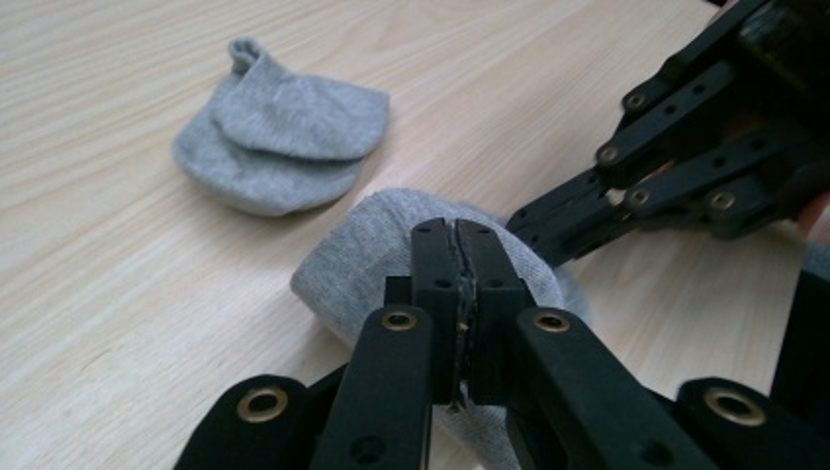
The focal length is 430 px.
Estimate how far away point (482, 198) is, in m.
0.193
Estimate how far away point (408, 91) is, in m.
0.230
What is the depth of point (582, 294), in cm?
17.1
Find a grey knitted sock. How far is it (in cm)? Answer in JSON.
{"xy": [284, 132], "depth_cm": 17.0}
